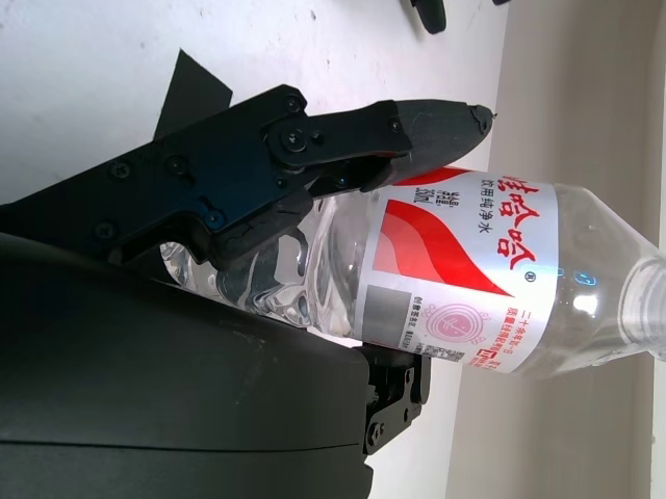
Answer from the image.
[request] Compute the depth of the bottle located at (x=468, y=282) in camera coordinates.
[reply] 9.8 centimeters.
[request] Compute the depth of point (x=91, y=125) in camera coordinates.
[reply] 12.8 centimeters.
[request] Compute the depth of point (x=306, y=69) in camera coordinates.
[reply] 22.3 centimeters.
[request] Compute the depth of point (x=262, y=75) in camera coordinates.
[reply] 19.3 centimeters.
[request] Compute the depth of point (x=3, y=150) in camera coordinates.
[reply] 10.9 centimeters.
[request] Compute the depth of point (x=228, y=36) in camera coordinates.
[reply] 17.3 centimeters.
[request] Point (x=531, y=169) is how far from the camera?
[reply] 64.2 centimeters.
